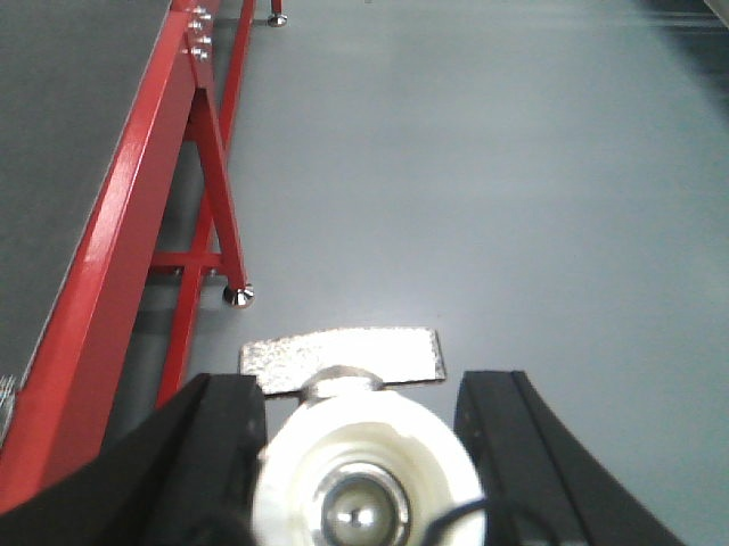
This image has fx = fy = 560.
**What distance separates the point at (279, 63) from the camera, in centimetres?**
212.3 centimetres

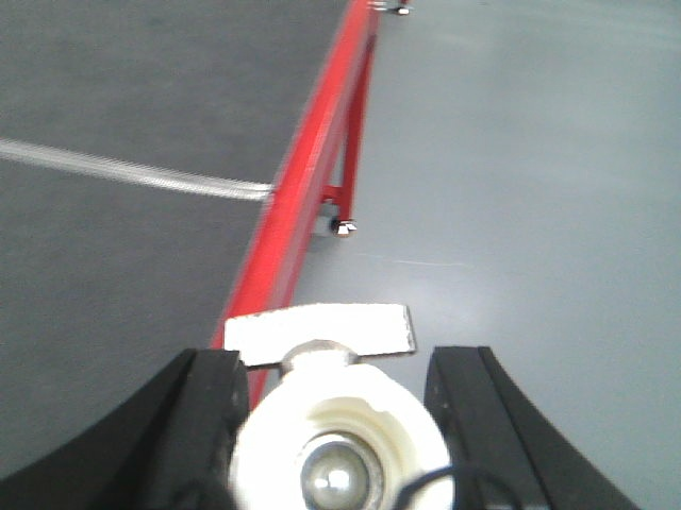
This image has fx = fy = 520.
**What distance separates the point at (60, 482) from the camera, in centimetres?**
7.1 centimetres

